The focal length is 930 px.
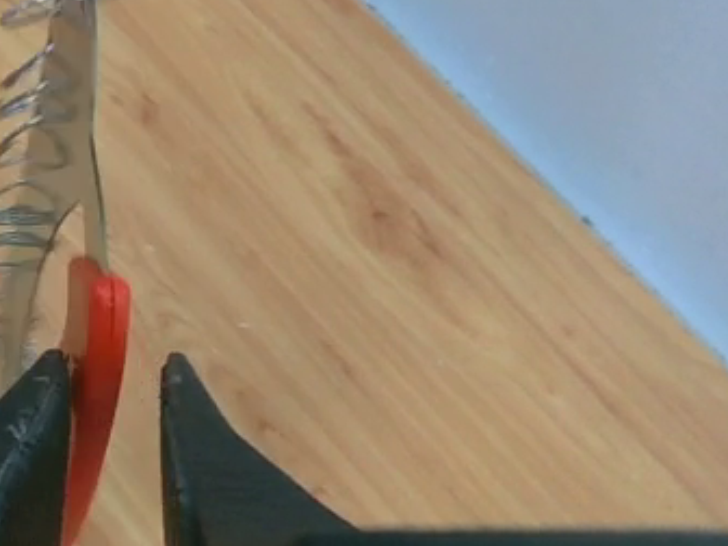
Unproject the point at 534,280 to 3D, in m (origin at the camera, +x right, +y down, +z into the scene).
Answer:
(0.105, 0.004, 0.649)

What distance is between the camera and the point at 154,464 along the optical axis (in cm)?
42.5

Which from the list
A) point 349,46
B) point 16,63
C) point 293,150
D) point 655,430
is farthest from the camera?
point 349,46

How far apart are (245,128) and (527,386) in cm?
22.9

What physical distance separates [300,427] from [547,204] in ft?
0.978

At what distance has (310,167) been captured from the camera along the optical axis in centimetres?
59.0

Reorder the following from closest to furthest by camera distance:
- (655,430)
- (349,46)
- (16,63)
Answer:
(16,63) → (655,430) → (349,46)

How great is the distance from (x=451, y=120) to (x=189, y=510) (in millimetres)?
632

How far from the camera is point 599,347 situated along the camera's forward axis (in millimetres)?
646

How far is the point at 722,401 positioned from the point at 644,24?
25.4 centimetres

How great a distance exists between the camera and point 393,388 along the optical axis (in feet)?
1.740

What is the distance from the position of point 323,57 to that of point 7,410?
577 mm

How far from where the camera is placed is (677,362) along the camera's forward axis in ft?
2.244

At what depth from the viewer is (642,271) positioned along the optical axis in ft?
2.372

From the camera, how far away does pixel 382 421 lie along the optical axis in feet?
1.690

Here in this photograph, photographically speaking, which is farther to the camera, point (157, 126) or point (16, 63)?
point (157, 126)

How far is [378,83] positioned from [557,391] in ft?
0.791

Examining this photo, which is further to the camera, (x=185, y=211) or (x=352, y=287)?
(x=352, y=287)

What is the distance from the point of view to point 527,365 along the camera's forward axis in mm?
601

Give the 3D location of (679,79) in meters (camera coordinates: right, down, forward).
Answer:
(0.197, -0.127, 0.663)

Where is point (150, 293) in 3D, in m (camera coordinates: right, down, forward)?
(-0.111, 0.011, 0.474)

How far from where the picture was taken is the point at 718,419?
674 millimetres
